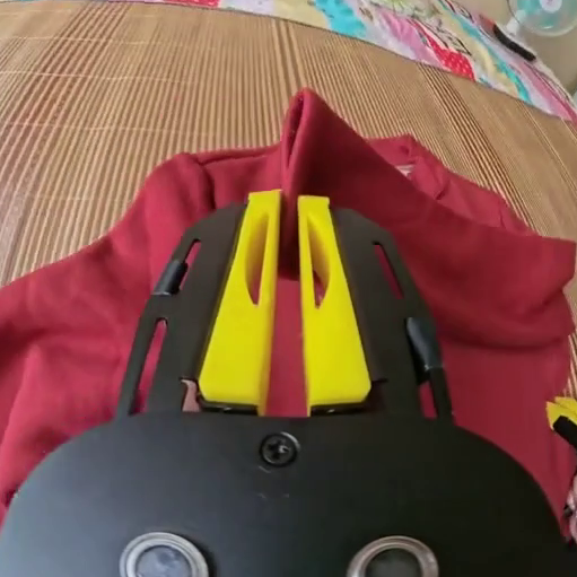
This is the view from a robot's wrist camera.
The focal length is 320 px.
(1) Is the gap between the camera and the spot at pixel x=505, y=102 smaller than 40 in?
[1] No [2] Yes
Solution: [2]
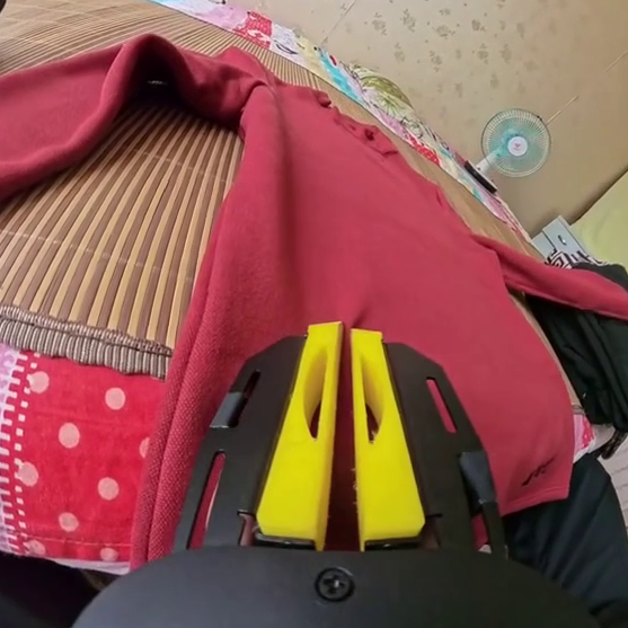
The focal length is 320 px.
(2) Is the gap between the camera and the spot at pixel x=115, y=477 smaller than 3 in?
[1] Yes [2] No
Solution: [2]
